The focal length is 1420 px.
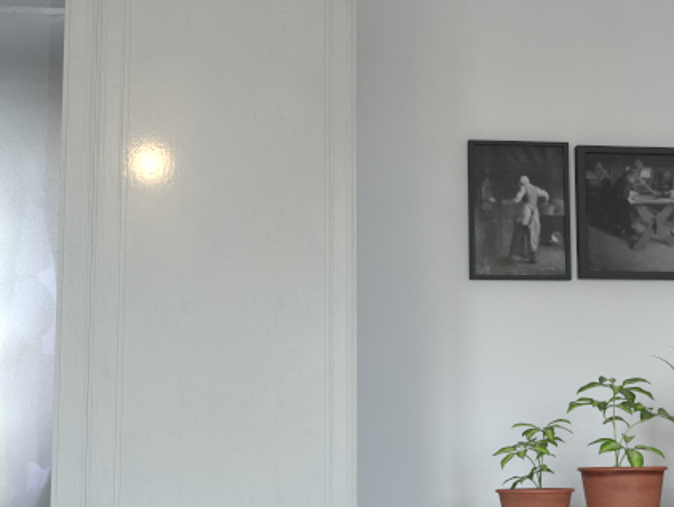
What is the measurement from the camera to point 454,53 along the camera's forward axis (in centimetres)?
349

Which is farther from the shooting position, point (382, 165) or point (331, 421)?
point (382, 165)

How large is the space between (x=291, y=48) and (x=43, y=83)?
3.12 meters

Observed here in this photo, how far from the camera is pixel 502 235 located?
135 inches

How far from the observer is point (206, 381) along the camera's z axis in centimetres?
259

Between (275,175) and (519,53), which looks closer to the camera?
(275,175)

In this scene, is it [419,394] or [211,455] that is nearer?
[211,455]

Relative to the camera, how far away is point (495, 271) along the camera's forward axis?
3408mm

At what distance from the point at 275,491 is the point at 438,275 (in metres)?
0.98

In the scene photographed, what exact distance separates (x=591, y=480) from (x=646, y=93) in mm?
1115

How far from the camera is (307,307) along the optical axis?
262 centimetres

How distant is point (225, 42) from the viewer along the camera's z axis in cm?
268

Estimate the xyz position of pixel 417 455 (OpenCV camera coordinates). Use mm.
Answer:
(191, 475, 3342)

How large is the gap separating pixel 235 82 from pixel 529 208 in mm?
1029

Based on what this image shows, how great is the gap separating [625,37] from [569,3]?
0.54ft

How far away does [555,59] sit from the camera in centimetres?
351

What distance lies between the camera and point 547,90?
349 centimetres

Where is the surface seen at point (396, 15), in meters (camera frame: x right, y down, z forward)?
(0.15, -0.59, 3.49)

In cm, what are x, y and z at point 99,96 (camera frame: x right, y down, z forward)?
(-43, -29, 264)

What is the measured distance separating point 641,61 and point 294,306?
4.48 ft

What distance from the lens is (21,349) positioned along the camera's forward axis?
16.2 feet
